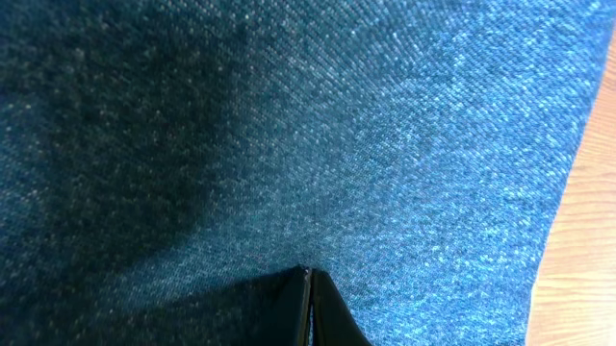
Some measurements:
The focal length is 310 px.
- the spot at pixel (x=544, y=284) distance to camera: 12.8 inches
- est. distance the spot at pixel (x=554, y=259) to the spot at pixel (x=568, y=226): 1.5 inches
- distance between the spot at pixel (x=544, y=284) and the spot at pixel (x=578, y=193): 4.0 inches
